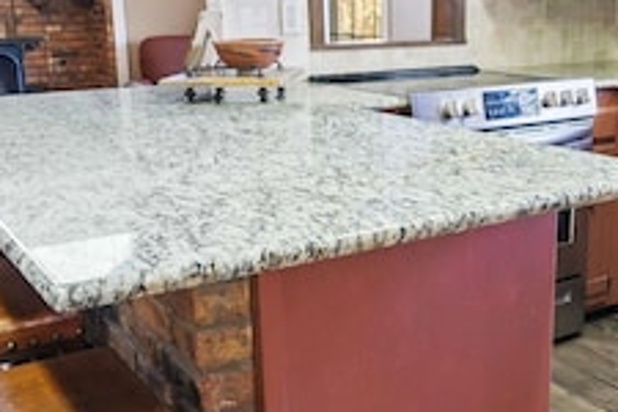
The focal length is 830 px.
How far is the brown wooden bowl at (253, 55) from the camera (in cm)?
228.1
